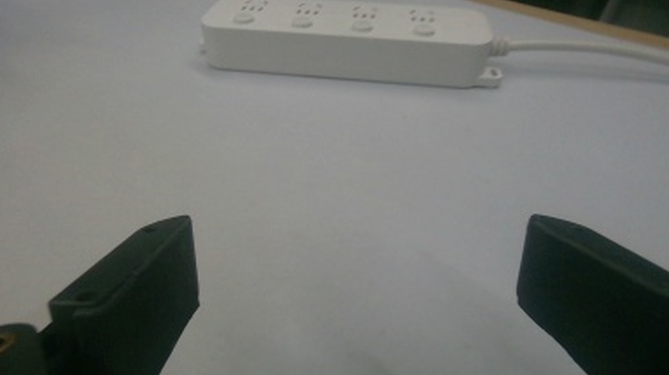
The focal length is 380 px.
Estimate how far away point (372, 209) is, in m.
0.184
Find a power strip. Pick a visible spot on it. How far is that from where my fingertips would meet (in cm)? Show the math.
Where the fingertips would meet: pixel (346, 230), depth: about 11.2 cm
Power strip: pixel (359, 41), depth: about 25.0 cm
Forward = object depth - fingertip depth = 25.0 - 11.2 = 13.8 cm
Right of the fingertips: about 2.0 cm
Down from the fingertips: about -11.7 cm
Straight-line distance = sqrt(forward^2 + right^2 + down^2) = sqrt(13.8^2 + 2.0^2 + (-11.7)^2) = 18.2 cm
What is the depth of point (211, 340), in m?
0.136
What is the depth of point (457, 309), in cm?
14.7
